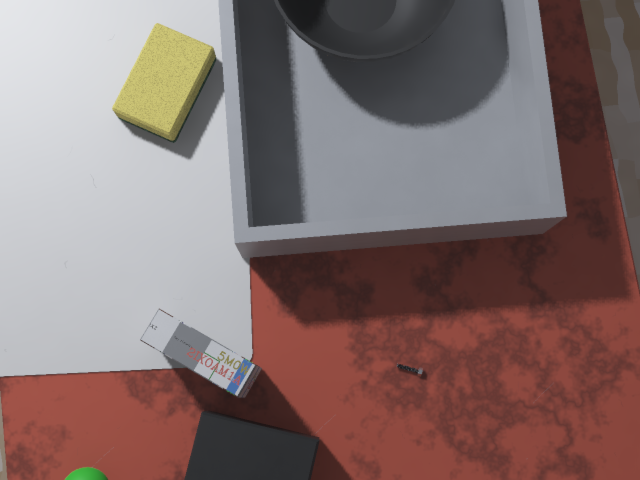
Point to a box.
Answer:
[201, 354]

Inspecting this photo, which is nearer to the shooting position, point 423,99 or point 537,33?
point 537,33

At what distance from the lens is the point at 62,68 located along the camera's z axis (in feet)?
2.61

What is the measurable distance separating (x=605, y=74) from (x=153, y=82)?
42.34 inches

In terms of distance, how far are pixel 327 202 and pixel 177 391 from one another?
0.671ft

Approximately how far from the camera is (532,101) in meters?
0.73

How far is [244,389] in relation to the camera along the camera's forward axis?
692 millimetres

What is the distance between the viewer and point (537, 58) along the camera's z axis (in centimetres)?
72.0

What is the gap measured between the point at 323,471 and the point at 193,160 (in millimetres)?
288

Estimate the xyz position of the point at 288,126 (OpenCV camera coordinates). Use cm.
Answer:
(-2.8, -10.0, 78.4)

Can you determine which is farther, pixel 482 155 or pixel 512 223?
pixel 482 155

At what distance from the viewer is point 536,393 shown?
2.456 feet

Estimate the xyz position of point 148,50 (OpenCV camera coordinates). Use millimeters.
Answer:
(-148, -164, 771)

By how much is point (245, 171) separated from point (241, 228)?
5.1 centimetres

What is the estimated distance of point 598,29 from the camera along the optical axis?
1.62 m

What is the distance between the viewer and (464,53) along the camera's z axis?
2.613 feet

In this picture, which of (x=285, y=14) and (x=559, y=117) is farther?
(x=559, y=117)

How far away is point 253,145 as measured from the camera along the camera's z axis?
0.78 metres
